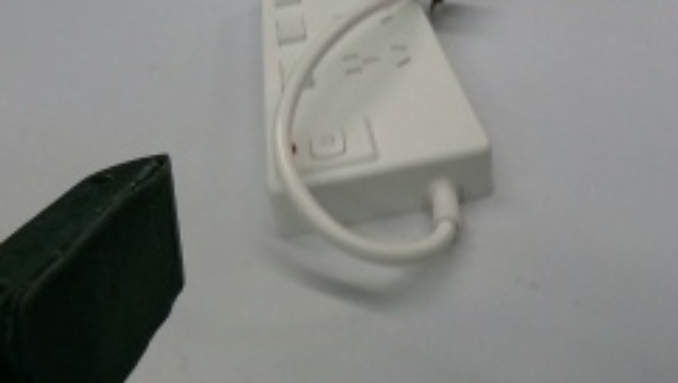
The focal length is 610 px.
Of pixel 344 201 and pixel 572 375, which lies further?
pixel 344 201

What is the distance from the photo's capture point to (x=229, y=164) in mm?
283

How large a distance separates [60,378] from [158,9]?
38.8 cm

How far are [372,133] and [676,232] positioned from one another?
0.119m

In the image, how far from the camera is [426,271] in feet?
0.721

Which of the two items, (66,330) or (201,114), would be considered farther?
(201,114)

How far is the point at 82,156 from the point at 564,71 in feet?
0.786

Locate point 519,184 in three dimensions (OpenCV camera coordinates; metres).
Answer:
(0.074, -0.003, 0.244)

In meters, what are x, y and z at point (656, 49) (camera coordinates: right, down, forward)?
(0.166, -0.074, 0.299)

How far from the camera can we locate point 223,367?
0.206 meters

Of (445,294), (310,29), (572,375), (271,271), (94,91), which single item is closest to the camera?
(572,375)

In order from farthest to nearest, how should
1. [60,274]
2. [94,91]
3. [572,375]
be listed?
1. [94,91]
2. [572,375]
3. [60,274]

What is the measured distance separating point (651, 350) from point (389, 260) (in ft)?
0.280

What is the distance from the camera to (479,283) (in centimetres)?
21.2

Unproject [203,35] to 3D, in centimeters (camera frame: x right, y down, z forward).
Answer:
(-8.2, -9.7, 38.1)

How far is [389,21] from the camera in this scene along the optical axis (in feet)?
1.012

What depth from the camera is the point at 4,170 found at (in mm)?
306

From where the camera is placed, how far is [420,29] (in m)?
0.297

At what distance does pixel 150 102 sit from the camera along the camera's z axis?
1.089ft

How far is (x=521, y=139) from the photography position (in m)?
0.264

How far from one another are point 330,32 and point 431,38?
0.065m

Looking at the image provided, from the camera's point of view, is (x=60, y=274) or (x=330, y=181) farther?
(x=330, y=181)

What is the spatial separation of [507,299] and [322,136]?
0.312ft
